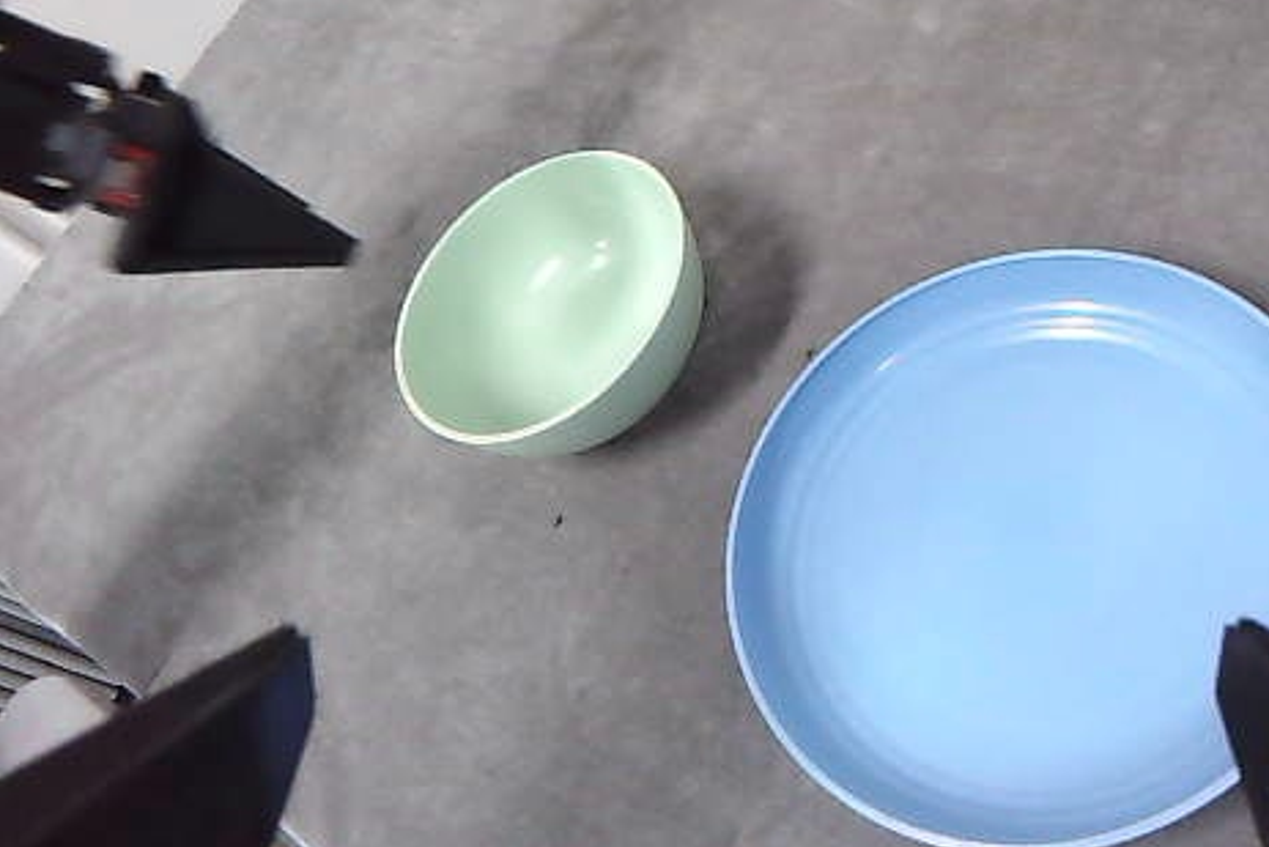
Is the breadth of the green bowl smaller than 30 cm? Format: JSON
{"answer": true}
What is the true 3D distance from the green bowl at (546, 305) to the blue plate at (1051, 544)? (in cm) Format: JSON
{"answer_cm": 26.3}
Between the blue plate and the dark grey table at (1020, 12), which is further from where the shot was taken? Format: JSON
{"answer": "dark grey table"}
